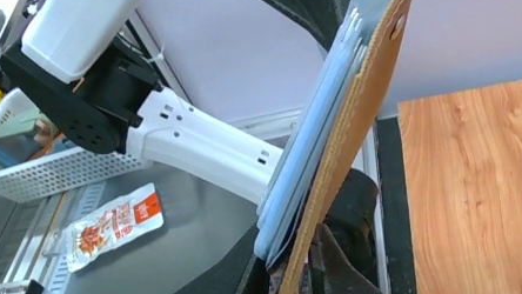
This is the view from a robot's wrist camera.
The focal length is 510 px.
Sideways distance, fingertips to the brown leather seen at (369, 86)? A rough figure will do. That's 19 mm right.
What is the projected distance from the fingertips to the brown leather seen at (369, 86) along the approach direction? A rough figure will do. Close to 8 mm.
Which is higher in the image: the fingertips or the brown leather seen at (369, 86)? The brown leather seen at (369, 86) is higher in the image.
